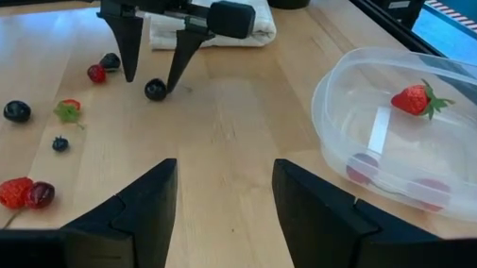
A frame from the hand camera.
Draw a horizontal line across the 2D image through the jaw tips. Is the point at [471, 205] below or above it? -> below
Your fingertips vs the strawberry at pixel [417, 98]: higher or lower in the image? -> lower
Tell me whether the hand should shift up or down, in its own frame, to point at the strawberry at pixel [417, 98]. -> down
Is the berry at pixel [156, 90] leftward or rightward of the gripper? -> left
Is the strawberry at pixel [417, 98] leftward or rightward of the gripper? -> right
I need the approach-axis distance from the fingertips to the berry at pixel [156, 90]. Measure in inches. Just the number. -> 9.2
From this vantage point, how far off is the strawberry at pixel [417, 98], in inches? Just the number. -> 11.7
